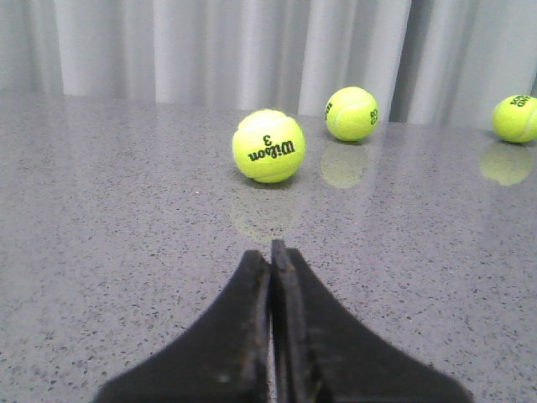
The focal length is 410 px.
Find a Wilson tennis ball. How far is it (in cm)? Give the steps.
Location: (515, 113)
Edges: (514, 96), (514, 142)
Size in the image = 142 - 96 = 46 px
Actual size ≈ 6.2 cm
Depth = focal length * actual size / size in the image = 410 * 6.2 / 46 = 55.3 cm
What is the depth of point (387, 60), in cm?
60.7
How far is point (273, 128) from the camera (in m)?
0.348
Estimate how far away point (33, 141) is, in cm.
45.2
